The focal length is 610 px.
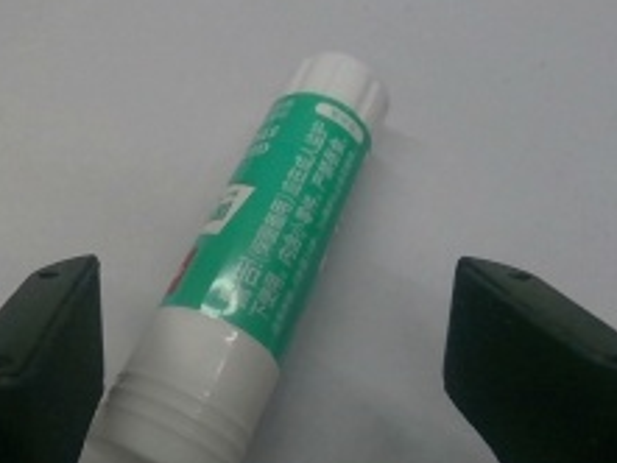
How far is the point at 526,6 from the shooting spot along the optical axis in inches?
7.61

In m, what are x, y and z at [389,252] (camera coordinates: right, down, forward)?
(0.017, 0.005, 0.139)

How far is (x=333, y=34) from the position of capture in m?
0.180

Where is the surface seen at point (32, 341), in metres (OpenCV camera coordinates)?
(-0.031, 0.013, 0.065)

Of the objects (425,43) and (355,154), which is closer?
(355,154)

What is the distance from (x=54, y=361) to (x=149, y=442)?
0.092 feet

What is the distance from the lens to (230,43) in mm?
174

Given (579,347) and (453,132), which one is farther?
(453,132)

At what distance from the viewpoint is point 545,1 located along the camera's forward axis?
0.642 feet

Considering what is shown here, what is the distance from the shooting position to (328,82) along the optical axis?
0.437 feet

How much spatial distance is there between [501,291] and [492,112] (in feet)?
0.297

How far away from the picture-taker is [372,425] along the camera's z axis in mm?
117

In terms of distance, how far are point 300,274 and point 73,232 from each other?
58mm

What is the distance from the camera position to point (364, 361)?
0.124 m

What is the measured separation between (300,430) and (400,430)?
0.74 inches

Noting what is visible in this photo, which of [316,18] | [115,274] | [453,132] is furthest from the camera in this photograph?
[316,18]

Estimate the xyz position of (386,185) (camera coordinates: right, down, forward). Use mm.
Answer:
(18, -11, 150)

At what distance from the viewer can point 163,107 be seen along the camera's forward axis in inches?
6.23

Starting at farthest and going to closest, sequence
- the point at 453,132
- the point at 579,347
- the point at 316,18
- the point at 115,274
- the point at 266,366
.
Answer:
the point at 316,18 > the point at 453,132 > the point at 115,274 > the point at 266,366 > the point at 579,347

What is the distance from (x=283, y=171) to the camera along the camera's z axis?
11.7 centimetres

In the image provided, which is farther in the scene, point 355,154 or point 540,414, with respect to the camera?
point 355,154

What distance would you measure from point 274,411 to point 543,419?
0.051m

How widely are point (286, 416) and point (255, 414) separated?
17mm
